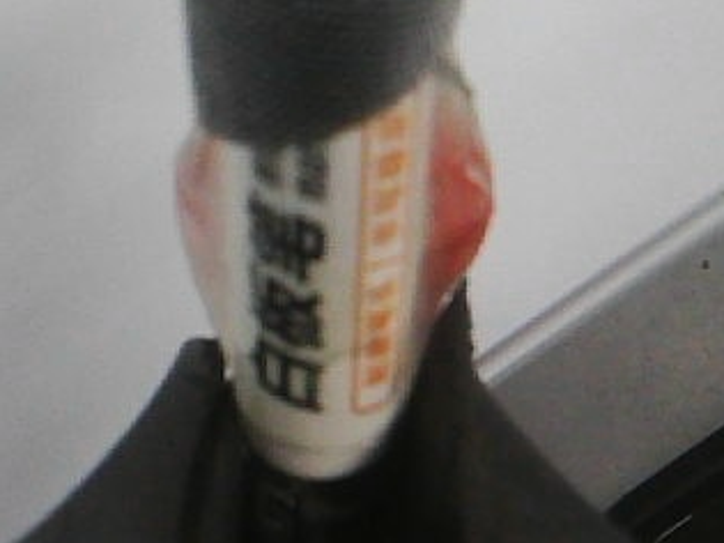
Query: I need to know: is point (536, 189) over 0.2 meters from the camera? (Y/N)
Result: Y
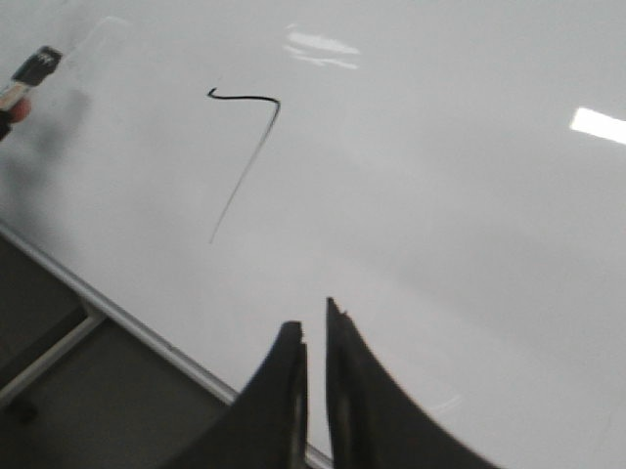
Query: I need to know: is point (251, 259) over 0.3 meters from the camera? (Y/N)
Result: Y
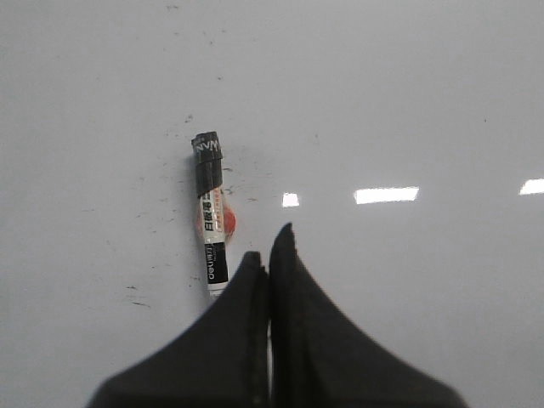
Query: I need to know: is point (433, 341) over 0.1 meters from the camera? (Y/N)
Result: Y
